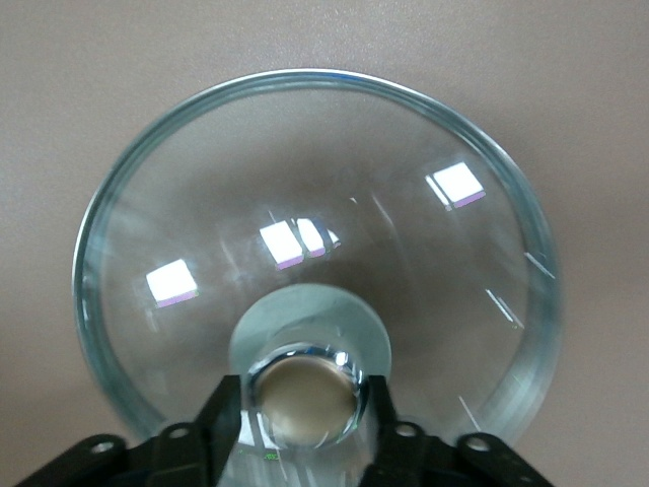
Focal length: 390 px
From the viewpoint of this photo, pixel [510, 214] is 0.188 meters away.
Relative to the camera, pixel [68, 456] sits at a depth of 0.102 meters.
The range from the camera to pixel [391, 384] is 0.217 meters.
